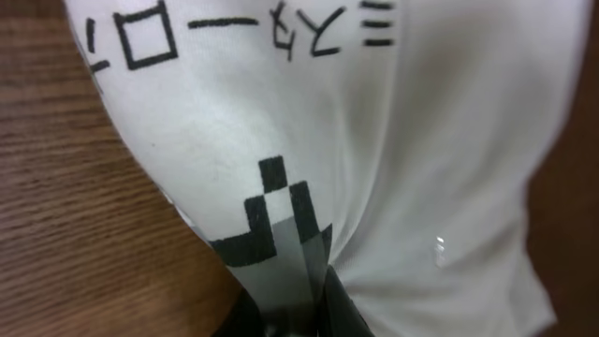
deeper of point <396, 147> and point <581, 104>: point <581, 104>
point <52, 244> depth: 9 centimetres
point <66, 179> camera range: 9 centimetres
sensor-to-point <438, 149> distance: 14 centimetres
